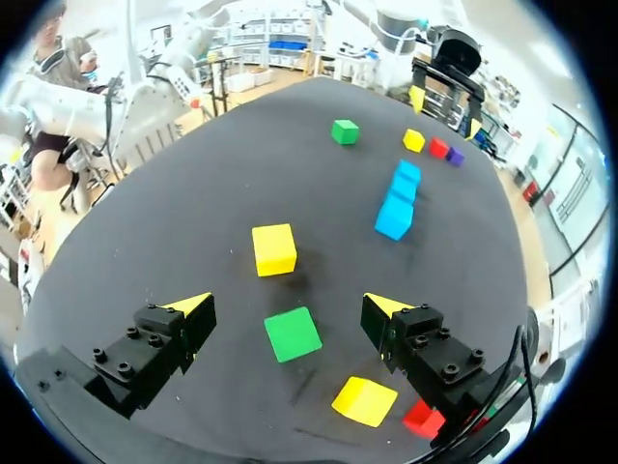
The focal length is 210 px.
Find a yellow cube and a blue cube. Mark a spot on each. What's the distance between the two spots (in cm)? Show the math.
Yellow cube: pixel (273, 241), depth: about 15.1 cm
Blue cube: pixel (393, 222), depth: about 18.7 cm
Offset across the image: about 11.4 cm
Depth offset = 18.7 - 15.1 = 3.6 cm
Distance = sqrt(offset across the image^2 + depth offset^2) = sqrt(11.4^2 + 3.6^2) = 12.0 cm
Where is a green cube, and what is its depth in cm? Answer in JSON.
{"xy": [293, 333], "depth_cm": 11.3}
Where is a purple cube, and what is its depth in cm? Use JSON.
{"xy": [456, 159], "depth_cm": 32.1}
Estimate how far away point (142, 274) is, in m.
0.150
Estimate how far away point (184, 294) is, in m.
0.147
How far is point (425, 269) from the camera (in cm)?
18.0
